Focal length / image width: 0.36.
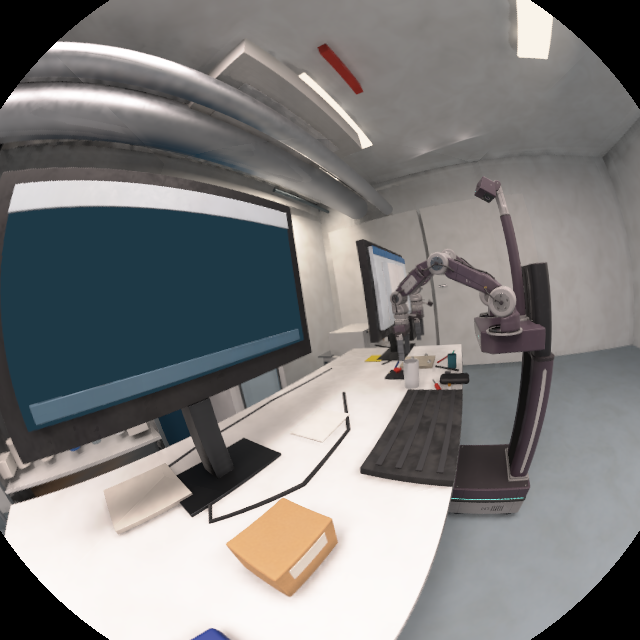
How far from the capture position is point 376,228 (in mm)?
3328

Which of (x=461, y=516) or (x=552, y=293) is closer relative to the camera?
(x=461, y=516)

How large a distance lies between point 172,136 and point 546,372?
237.8 centimetres

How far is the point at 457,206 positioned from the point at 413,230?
77.6 centimetres

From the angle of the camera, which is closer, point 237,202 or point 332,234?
point 237,202

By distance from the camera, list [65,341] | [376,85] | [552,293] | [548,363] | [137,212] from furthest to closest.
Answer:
[552,293] > [376,85] > [548,363] > [137,212] > [65,341]

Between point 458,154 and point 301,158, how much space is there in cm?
228.2

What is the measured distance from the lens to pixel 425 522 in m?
0.310

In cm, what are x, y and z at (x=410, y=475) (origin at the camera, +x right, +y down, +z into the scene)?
(22.2, 38.1, 44.6)

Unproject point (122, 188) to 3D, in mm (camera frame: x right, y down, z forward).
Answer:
(-469, -312, 340)

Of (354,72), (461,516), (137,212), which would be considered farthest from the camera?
(354,72)

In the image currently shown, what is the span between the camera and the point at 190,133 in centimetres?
101.6

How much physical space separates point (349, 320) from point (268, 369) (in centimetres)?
316.9

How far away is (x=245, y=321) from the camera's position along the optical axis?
665 mm

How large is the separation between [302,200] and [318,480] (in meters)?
3.523

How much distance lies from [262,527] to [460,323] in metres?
3.336

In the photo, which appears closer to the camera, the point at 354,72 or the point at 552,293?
the point at 354,72

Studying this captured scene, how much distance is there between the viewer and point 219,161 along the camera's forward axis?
1415 millimetres

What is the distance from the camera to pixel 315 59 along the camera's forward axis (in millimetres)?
909

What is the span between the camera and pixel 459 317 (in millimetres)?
2858

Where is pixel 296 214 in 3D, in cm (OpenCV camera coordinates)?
(-37.7, -169.3, 343.0)

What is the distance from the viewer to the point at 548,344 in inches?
23.17

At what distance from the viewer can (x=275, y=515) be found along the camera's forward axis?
0.315 metres
